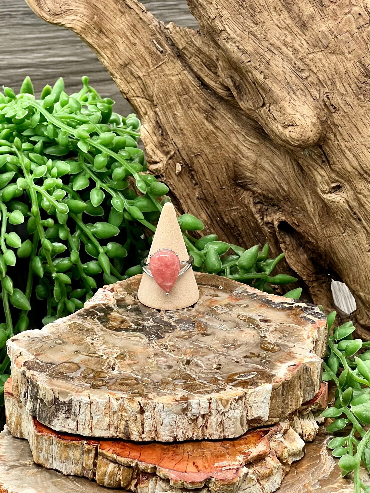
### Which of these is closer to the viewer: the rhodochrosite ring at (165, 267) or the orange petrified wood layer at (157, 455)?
The closer one is the orange petrified wood layer.

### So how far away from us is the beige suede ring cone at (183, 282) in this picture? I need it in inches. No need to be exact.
About 14 in.

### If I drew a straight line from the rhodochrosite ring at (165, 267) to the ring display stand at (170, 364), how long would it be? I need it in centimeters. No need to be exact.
Straight line: 5 cm.

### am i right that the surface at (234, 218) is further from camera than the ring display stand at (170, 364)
yes

